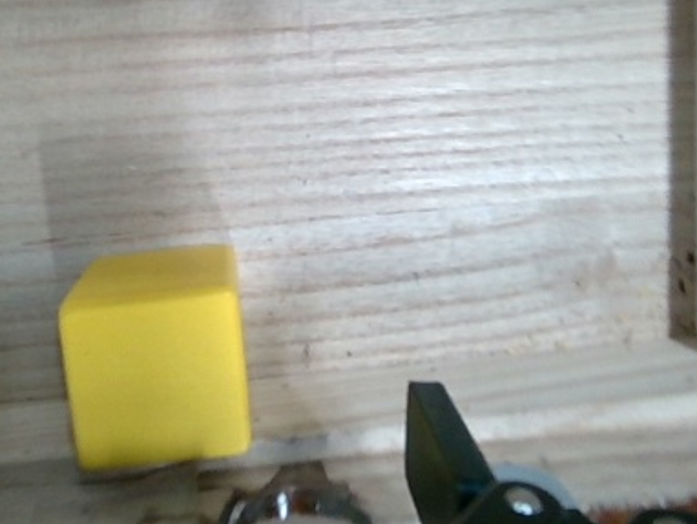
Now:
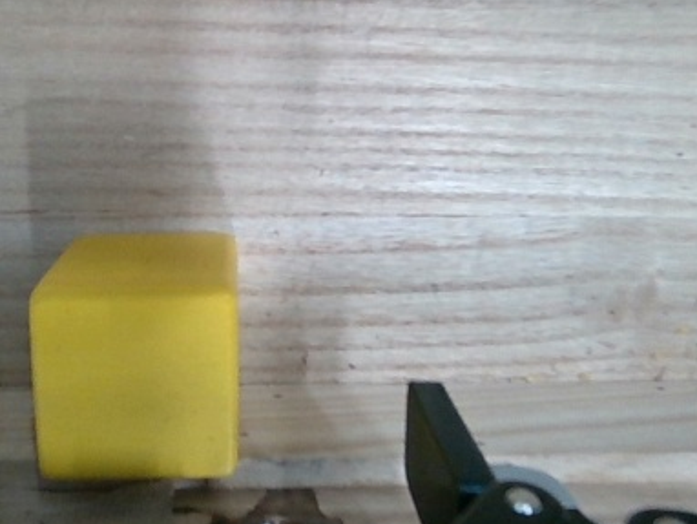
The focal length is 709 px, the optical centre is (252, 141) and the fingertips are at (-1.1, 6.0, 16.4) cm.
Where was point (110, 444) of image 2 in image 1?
[138, 434]
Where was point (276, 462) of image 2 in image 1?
[286, 441]
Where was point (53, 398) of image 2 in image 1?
[85, 401]
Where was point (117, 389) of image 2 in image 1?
[140, 386]
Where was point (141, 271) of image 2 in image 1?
[152, 281]
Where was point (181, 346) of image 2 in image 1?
[192, 343]
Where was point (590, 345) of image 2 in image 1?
[561, 316]
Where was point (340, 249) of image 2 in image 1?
[327, 249]
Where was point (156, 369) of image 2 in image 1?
[172, 366]
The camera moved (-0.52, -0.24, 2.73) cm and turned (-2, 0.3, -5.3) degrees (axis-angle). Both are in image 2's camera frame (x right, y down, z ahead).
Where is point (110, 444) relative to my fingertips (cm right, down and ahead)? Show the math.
In image 1: (138, 434)
Lens distortion: small
Without the rotation = (138, 434) rotated by (2, -0.3, 5.3) degrees = (111, 394)
Disparity in y = 394 - 444 = -50 px
Pixels from centre = 394 - 141 = 253 px
Depth = (focal length * move down - pixels from centre * move ahead) / disparity = (709 * (-0.24) - 253 * 2.73) / (-50) = (-170.16 - 690.69) / (-50) = -860.85 / (-50) = 17.2 cm
Right of the camera = (x - centre x) * depth / focal length = (110 - 252) * 17.2 / 709 = -3.4 cm
Down from the camera = (y - centre y) * depth / focal length = (444 - 141) * 17.2 / 709 = 7.4 cm
Offset = (right, down, depth) - fingertips = (-3.4, 7.4, 17.2) - (-1.1, 6.0, 16.4) = (-2.3, 1.4, 0.8) cm
Between the fingers? maybe
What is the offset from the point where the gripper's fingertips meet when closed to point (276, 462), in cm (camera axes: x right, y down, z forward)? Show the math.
In image 1: (286, 441)
Lens distortion: small
Without the rotation = (286, 441) rotated by (2, -0.3, 5.3) degrees = (256, 414)
Disparity in y = 414 - 462 = -48 px
Pixels from centre = 414 - 141 = 273 px
Depth = (focal length * move down - pixels from centre * move ahead) / disparity = (709 * (-0.24) - 273 * 2.73) / (-48) = (-170.16 - 745.29) / (-48) = -915.45 / (-48) = 19.1 cm
Right of the camera = (x - centre x) * depth / focal length = (276 - 252) * 19.1 / 709 = 0.6 cm
Down from the camera = (y - centre y) * depth / focal length = (462 - 141) * 19.1 / 709 = 8.6 cm
Offset = (right, down, depth) - fingertips = (0.6, 8.6, 19.1) - (-1.1, 6.0, 16.4) = (1.7, 2.6, 2.7) cm
Between the fingers? no
